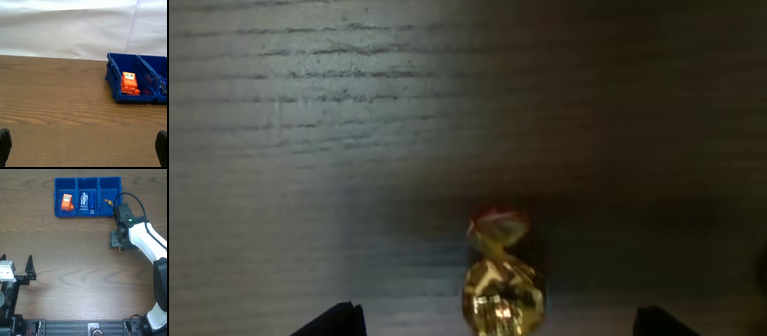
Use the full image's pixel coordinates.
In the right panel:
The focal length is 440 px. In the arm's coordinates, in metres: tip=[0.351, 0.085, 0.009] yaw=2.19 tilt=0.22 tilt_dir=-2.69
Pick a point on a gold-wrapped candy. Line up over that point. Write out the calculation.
Gold-wrapped candy: at (503, 292)
Spot straight below the gripper: (504, 285)
Gap right in the picture ≈ 0.000 m
Gap up in the picture ≈ -0.001 m
Picture right, in the arm's axes = (cos(yaw), sin(yaw)) = (cos(2.19), sin(2.19)) = (-0.580, 0.814)
Picture up, in the arm's axes = (-sin(yaw), cos(yaw)) = (-0.814, -0.580)
Move = gap right × picture right + gap up × picture up = 0.000 × (-0.580, 0.814) + (-0.001) × (-0.814, -0.580) = (0.001, 0.001) m
Goal = tip + move = (0.351, 0.085) + (0.001, 0.001) = (0.352, 0.086) m
Length of the move = √(0.001² + 0.001²) = 0.001 m
Lined up before moving (within 0.02 m)? 0.001 < 0.02, so yes
